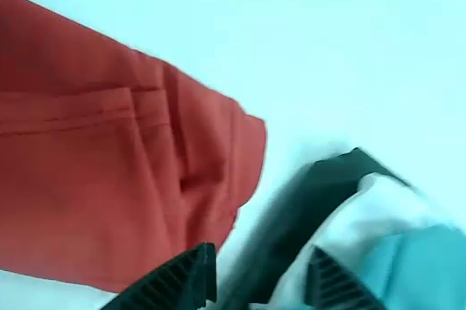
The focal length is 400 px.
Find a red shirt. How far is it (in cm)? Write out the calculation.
Location: (96, 162)
Edges: (58, 279), (111, 40)
Size in the image = sqrt((111 - 58)^2 + (279 - 40)^2) = 245 px
Real size ≈ 11.7 cm
Distance from the camera = focal length * real size / size in the image = 400 * 11.7 / 245 = 19.1 cm
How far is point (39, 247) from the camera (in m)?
0.180
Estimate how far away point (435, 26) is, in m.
0.289
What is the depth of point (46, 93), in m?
0.186
